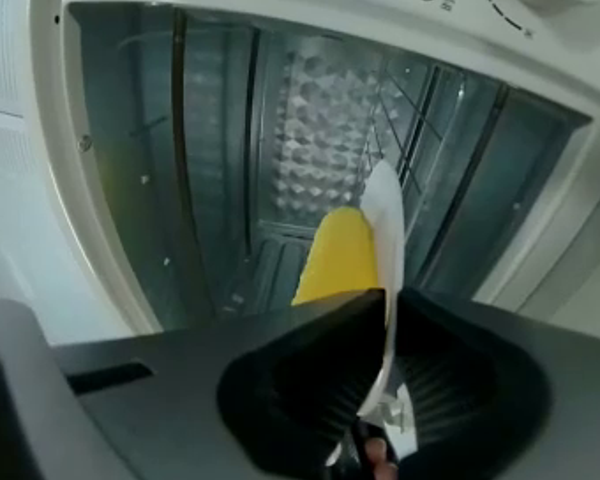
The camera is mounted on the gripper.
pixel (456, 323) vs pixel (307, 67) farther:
pixel (307, 67)
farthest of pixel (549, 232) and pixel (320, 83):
pixel (320, 83)
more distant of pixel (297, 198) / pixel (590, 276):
pixel (297, 198)
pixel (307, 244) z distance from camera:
40.3 centimeters
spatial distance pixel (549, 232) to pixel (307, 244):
32.2 centimeters
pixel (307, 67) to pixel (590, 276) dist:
31.2 centimeters
